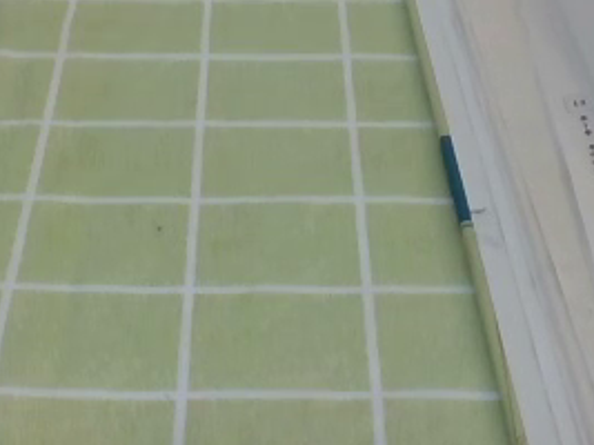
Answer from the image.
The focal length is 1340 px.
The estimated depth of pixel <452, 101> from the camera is 46 centimeters.
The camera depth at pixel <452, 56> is 48 centimeters.
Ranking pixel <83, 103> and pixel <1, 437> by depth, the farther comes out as pixel <83, 103>.
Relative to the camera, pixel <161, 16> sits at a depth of 51 centimeters.
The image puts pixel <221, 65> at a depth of 48 centimeters.
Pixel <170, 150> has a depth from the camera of 45 centimeters.
